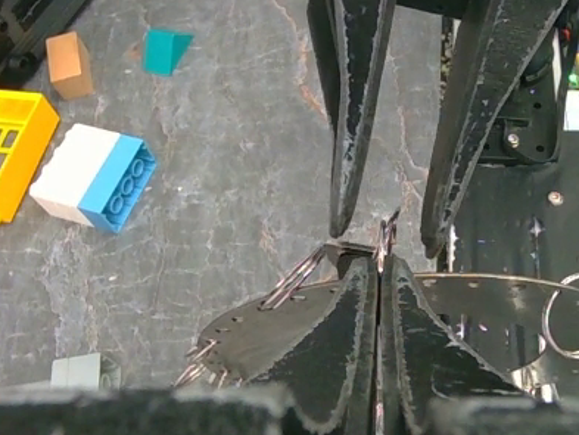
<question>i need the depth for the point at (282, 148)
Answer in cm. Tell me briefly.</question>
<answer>The point at (282, 148) appears at a camera distance of 49.6 centimetres.</answer>
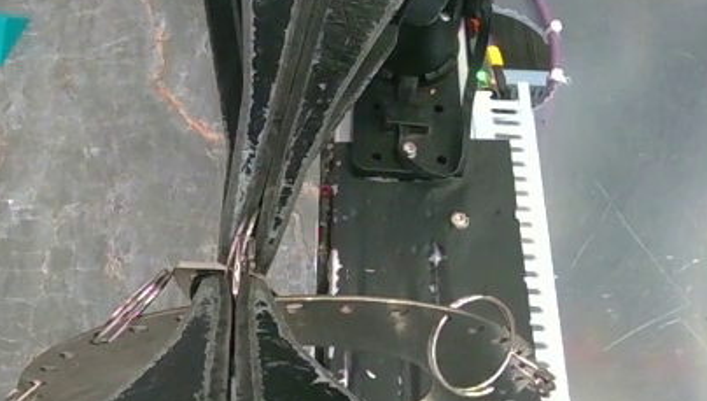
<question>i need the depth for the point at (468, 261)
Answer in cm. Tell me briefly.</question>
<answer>The point at (468, 261) appears at a camera distance of 45.2 centimetres.</answer>
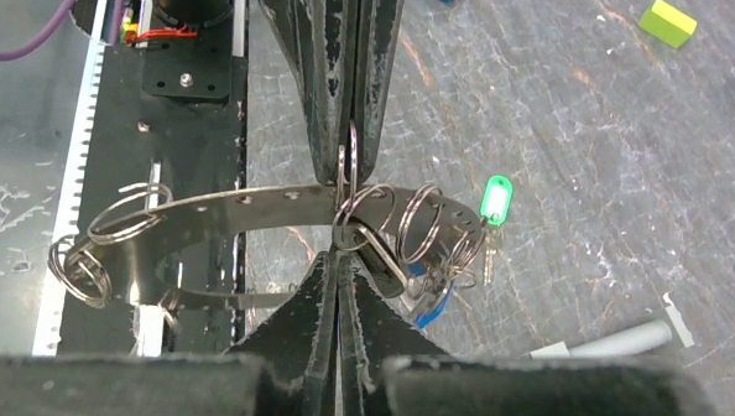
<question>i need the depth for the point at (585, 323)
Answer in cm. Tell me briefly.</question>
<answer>The point at (585, 323) appears at a camera distance of 43.2 centimetres.</answer>
